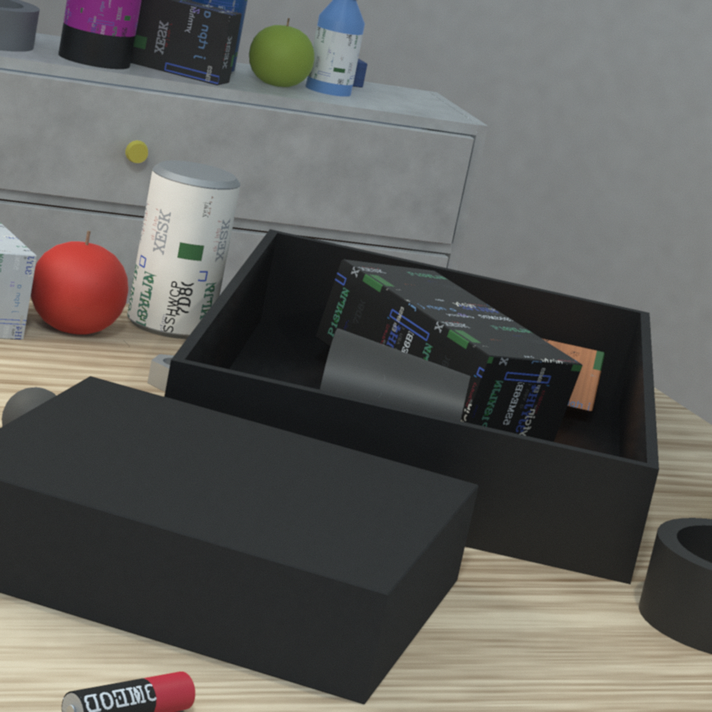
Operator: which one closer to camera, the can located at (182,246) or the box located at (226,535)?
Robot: the box
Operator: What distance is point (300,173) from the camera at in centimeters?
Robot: 276 centimeters
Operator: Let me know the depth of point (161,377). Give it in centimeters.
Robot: 153 centimeters
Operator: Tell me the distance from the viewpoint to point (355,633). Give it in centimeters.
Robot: 110 centimeters
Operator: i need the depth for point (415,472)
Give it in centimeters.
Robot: 128 centimeters
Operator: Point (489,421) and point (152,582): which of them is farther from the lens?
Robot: point (489,421)
